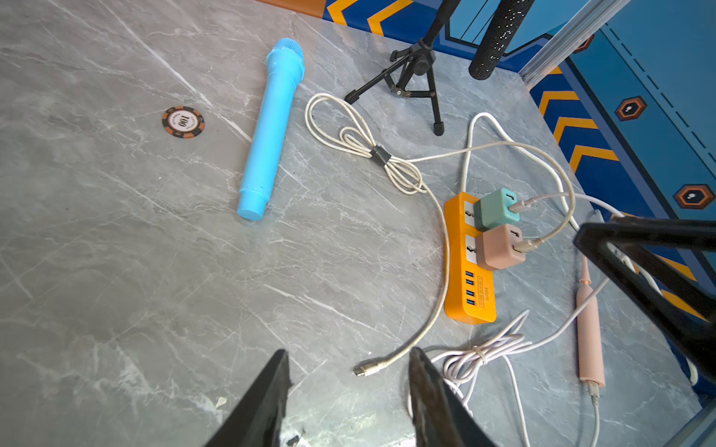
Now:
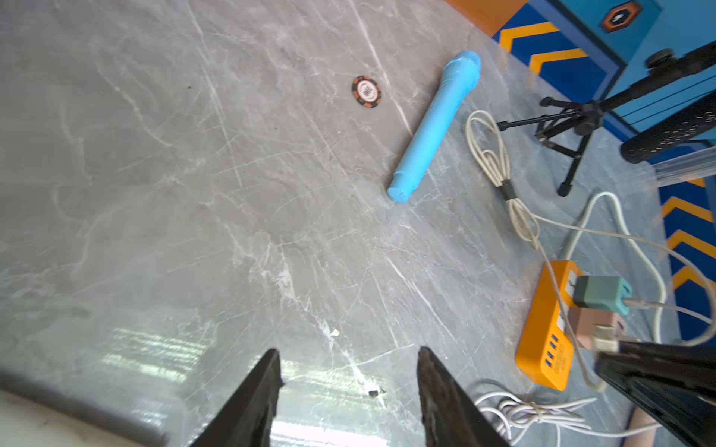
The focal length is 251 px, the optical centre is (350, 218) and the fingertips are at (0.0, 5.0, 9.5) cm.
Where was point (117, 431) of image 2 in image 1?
out of view
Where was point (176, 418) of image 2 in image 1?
out of view
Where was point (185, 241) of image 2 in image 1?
out of view
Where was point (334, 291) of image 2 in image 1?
[206, 354]
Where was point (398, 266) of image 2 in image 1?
[281, 286]
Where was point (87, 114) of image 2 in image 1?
out of view
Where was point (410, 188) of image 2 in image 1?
[260, 202]
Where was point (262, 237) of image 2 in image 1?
[82, 343]
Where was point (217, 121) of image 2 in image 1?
out of view
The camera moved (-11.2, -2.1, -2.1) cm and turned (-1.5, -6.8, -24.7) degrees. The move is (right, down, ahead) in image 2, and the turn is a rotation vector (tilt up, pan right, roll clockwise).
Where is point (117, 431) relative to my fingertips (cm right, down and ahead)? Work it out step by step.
Same point in image 1: out of view, so can't triangulate
Depth by eye ≈ 17.2 cm
Right of the camera ≈ -16.0 cm
Down from the camera ≈ 13.7 cm
From the fingertips = (right, down, depth) - fingertips = (-16.0, 13.7, 17.2) - (0.0, 5.0, 9.5) = (-16.0, 8.7, 7.7) cm
Would closing now pinch that exact spot? no
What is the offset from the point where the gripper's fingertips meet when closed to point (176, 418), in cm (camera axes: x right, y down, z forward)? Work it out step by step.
Same point in image 1: out of view, so can't triangulate
Depth by eye ≈ 18.5 cm
Right of the camera ≈ -12.8 cm
Down from the camera ≈ 13.8 cm
From the fingertips = (right, down, depth) - fingertips = (-12.8, 13.8, 18.5) - (0.0, 5.0, 9.5) = (-12.8, 8.8, 9.0) cm
Would closing now pinch that exact spot? no
